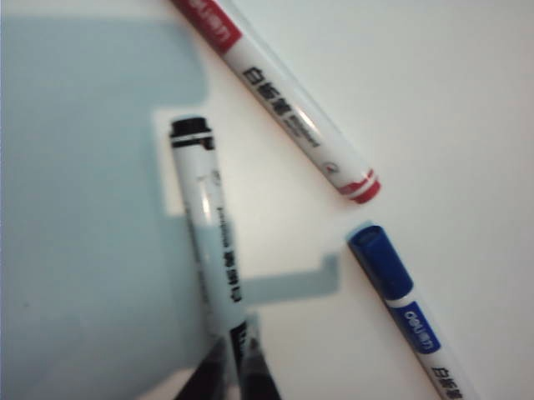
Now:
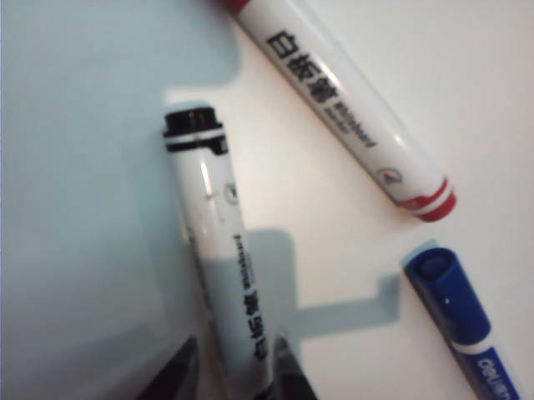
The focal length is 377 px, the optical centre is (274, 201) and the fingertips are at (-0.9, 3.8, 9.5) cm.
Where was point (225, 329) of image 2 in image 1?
[209, 277]
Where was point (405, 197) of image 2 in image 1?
[343, 184]
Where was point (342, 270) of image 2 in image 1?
[300, 243]
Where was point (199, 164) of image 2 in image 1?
[194, 156]
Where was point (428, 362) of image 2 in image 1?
[369, 318]
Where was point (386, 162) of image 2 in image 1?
[327, 158]
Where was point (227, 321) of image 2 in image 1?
[211, 271]
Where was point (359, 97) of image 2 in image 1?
[306, 111]
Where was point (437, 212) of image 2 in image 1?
[365, 195]
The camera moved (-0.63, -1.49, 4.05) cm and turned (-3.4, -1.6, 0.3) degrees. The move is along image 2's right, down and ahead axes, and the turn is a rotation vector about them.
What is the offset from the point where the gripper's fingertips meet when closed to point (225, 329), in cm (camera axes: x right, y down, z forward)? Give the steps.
Same point in image 1: (209, 277)
Lens distortion: small
With the camera's turn undone = (209, 277) rotated by (3.4, 1.6, -0.3) degrees = (221, 254)
Disparity in y = 254 - 329 = -75 px
Pixels from centre = 254 - 201 = 53 px
Depth = (focal length * move down - pixels from centre * move ahead) / disparity = (377 * (-1.49) - 53 * 4.05) / (-75) = (-561.73 - 214.65) / (-75) = -776.38 / (-75) = 10.4 cm
Right of the camera = (x - centre x) * depth / focal length = (225 - 274) * 10.4 / 377 = -1.4 cm
Down from the camera = (y - centre y) * depth / focal length = (329 - 201) * 10.4 / 377 = 3.5 cm
Offset = (right, down, depth) - fingertips = (-1.4, 3.5, 10.4) - (-0.9, 3.8, 9.5) = (-0.5, -0.3, 0.9) cm
Would closing now pinch that exact spot? maybe
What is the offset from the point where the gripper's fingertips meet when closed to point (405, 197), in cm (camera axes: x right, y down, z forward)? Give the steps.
Same point in image 1: (343, 184)
Lens distortion: small
With the camera's turn undone = (343, 184) rotated by (3.4, 1.6, -0.3) degrees = (354, 161)
Disparity in x = 354 - 405 = -51 px
Pixels from centre = 354 - 274 = 80 px
Depth = (focal length * move right - pixels from centre * move ahead) / disparity = (377 * (-0.63) - 80 * 4.05) / (-51) = (-237.51 - 324) / (-51) = -561.51 / (-51) = 11.0 cm
Right of the camera = (x - centre x) * depth / focal length = (405 - 274) * 11.0 / 377 = 3.8 cm
Down from the camera = (y - centre y) * depth / focal length = (197 - 201) * 11.0 / 377 = -0.1 cm
Offset = (right, down, depth) - fingertips = (3.8, -0.1, 11.0) - (-0.9, 3.8, 9.5) = (4.7, -3.9, 1.5) cm
Would closing now pinch that exact spot? no
